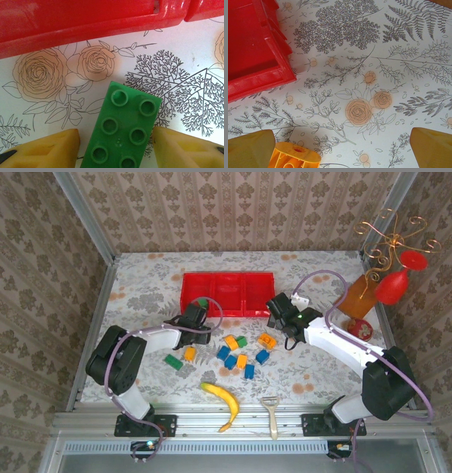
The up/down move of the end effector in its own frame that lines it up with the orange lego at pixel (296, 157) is 73mm down.
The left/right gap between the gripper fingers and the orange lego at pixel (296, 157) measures 53mm to the left.
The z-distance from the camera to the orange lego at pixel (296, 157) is 158mm.
